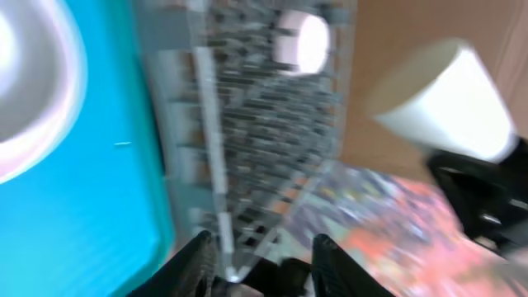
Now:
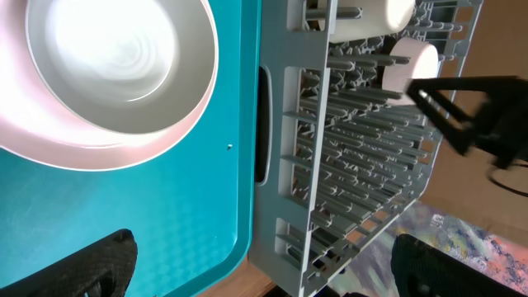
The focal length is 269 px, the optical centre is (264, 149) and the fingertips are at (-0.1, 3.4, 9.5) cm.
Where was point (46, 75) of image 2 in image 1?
out of view
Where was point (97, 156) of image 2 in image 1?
out of view
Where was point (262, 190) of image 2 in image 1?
[171, 183]
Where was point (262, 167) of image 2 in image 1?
[166, 161]
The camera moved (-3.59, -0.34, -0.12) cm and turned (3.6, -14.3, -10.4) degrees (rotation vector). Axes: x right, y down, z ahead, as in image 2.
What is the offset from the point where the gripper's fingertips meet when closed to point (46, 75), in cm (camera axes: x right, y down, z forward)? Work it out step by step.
Same point in image 1: out of view, so can't triangulate
Estimated depth ≈ 16.9 cm
Right of the camera ≈ -13.9 cm
Down from the camera ≈ -4.7 cm
Offset = (right, down, depth) - fingertips = (-13.9, -4.7, 16.9) - (-0.1, 3.4, 9.5) = (-13.8, -8.1, 7.4) cm
Between the fingers? no
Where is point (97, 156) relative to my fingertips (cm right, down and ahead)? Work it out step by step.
Same point in image 1: out of view, so can't triangulate
Estimated depth ≈ 21.8 cm
Right of the camera = (x - centre x) · depth / focal length = (97 - 264) · 21.8 / 269 = -13.5 cm
Down from the camera = (y - centre y) · depth / focal length = (156 - 149) · 21.8 / 269 = 0.6 cm
Offset = (right, down, depth) - fingertips = (-13.5, 0.6, 21.8) - (-0.1, 3.4, 9.5) = (-13.4, -2.8, 12.3) cm
Between the fingers? no
